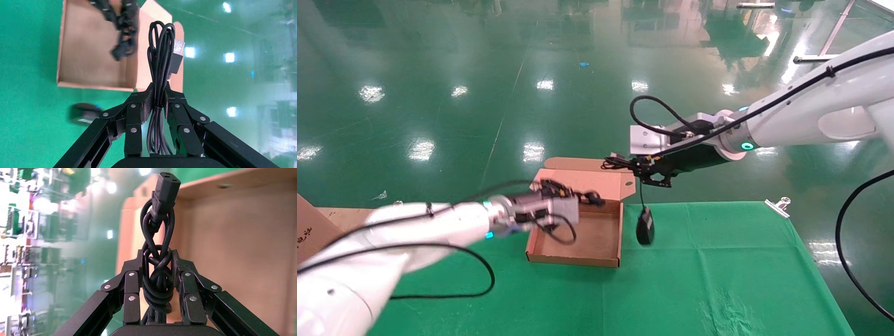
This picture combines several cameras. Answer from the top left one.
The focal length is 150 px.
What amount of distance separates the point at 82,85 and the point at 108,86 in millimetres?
67

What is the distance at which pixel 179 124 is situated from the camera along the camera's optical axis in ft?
0.300

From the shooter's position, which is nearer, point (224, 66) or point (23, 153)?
point (23, 153)

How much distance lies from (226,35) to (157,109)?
75.1 centimetres

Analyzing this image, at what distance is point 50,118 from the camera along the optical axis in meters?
0.348

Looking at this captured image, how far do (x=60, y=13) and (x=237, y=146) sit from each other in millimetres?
448

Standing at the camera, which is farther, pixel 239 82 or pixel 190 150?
pixel 239 82

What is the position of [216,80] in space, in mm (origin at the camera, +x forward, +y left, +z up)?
(674, -295, 24)

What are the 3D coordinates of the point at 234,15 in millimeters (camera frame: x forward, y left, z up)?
(800, -451, 373)

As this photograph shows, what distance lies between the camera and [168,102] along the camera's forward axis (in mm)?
124

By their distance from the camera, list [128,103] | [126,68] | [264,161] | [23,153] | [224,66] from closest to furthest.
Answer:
[264,161]
[128,103]
[23,153]
[126,68]
[224,66]

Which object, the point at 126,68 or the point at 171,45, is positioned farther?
the point at 126,68

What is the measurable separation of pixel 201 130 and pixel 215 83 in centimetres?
62.8

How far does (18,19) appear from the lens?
33.0 cm

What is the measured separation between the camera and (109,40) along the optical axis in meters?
0.426

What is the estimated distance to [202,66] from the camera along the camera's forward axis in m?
0.632

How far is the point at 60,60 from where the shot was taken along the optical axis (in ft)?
1.135

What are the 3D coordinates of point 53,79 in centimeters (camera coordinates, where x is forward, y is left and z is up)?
(35.7, 22.5, 1.3)

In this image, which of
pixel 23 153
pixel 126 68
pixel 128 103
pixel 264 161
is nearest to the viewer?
pixel 264 161

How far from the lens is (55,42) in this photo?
364mm

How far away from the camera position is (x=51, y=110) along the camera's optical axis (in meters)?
0.351

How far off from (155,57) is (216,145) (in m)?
0.092

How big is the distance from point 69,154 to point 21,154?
1.166 ft
